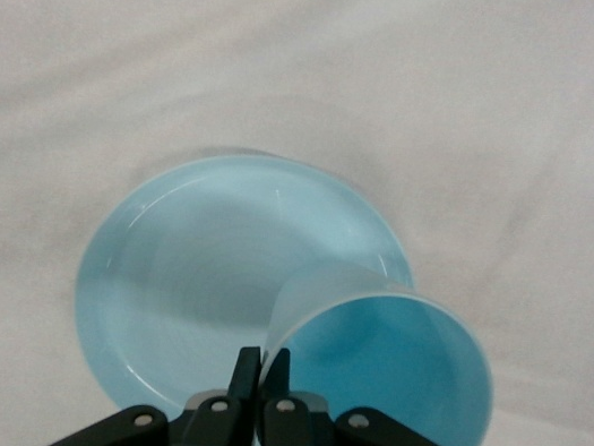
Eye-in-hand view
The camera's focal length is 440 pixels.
**Would you say the spot at pixel (438,420) lies more than 7 cm from where the camera is? True or false?**
True

**From this vantage point, how far off is the spot at pixel (216,219) (centimetres)?**
23.1 cm

**distance from camera to the spot at pixel (89,256) (centimetres)?**
23.6 cm

**What's the depth of the spot at pixel (519,88) in this frame (centimetres)?**
22.3 cm

**Report the depth value at the spot at pixel (519,56). (Unit: centimetres)**
21.8 cm

**Camera-to-spot at pixel (350,399) range (centimetres)?**
21.8 cm

**What's the camera depth reading for the spot at pixel (46,78) (centimetres)?**
21.0 cm

